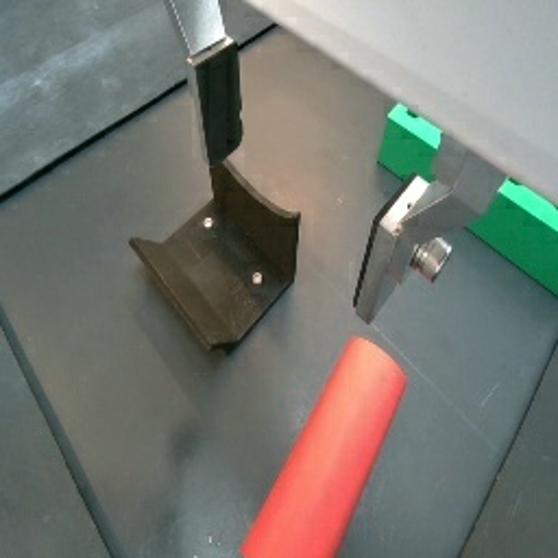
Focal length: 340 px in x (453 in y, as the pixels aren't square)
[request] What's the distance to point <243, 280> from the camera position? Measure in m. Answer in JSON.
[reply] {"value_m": 0.337}
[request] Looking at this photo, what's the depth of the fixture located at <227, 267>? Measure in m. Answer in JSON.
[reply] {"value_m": 0.343}
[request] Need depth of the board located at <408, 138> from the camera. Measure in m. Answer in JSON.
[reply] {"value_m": 0.376}
